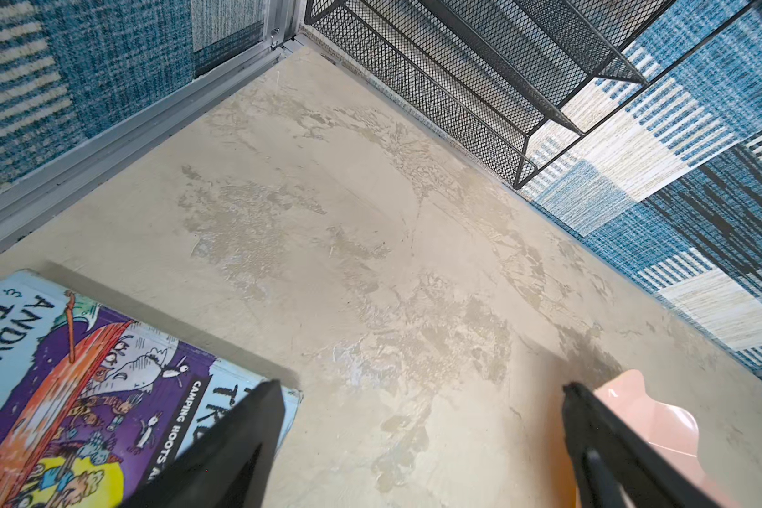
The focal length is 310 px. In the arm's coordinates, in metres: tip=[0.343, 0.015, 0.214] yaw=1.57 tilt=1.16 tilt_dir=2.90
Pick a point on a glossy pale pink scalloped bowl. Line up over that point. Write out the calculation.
Glossy pale pink scalloped bowl: pixel (663, 423)
Where the gripper would land: (292, 443)
Error right in the image ≈ 0.417 m
Error up in the image ≈ 0.021 m
Image right, in the arm's axes = (cos(yaw), sin(yaw)) = (cos(1.57), sin(1.57)) = (0.001, 1.000)
Image up, in the arm's axes = (-sin(yaw), cos(yaw)) = (-1.000, 0.001)
Move = error right * image right + error up * image up = 0.417 * (0.001, 1.000) + 0.021 * (-1.000, 0.001) = (-0.021, 0.417) m
Goal = tip + move = (0.343, 0.015) + (-0.021, 0.417) = (0.322, 0.432) m
Distance to move = sqrt((-0.021)^2 + 0.417^2) = 0.418 m
Lined up before moving (within 0.02 m)? 0.418 >= 0.02, so no
